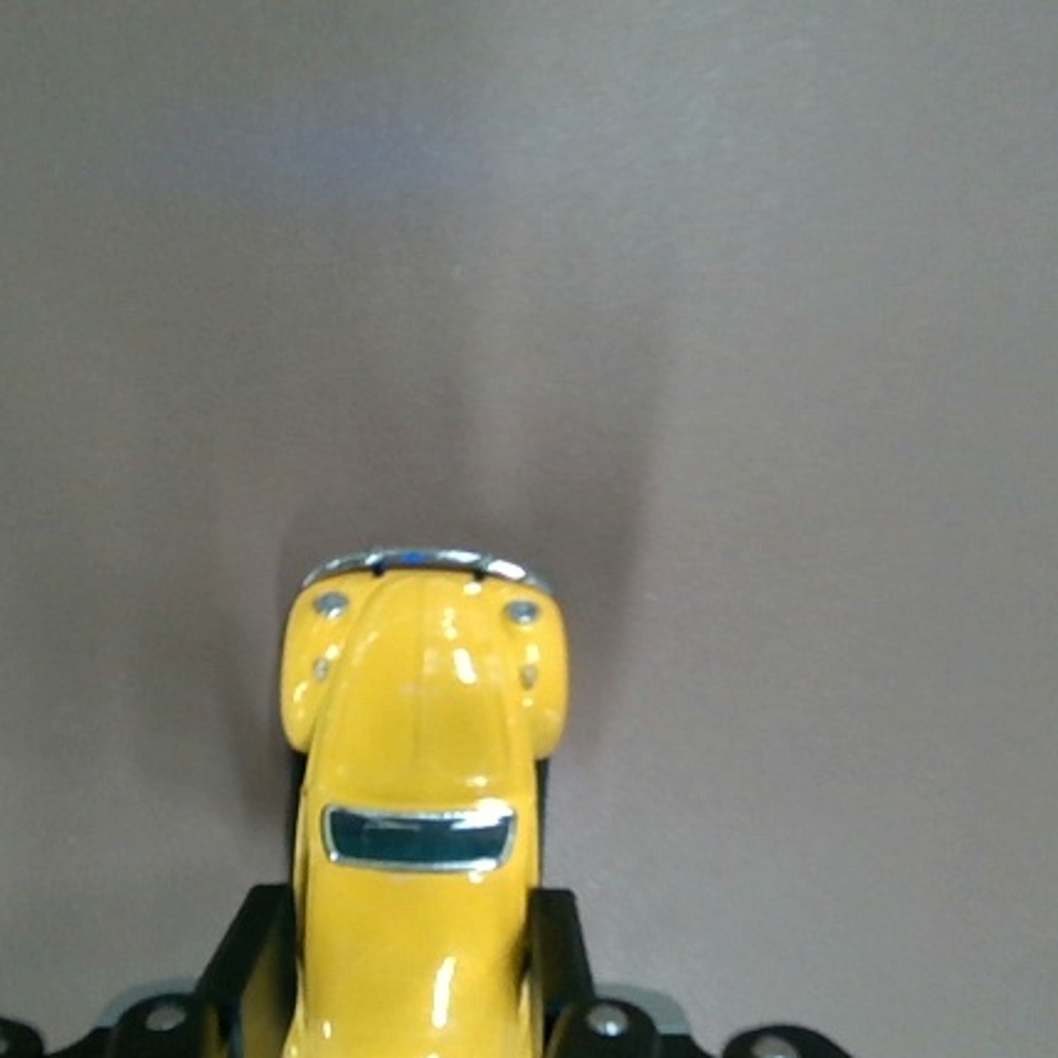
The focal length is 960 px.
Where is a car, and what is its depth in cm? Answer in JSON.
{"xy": [418, 866], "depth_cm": 13.9}
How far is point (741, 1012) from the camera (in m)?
0.184
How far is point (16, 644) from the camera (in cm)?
16.3
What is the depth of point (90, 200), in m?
0.150
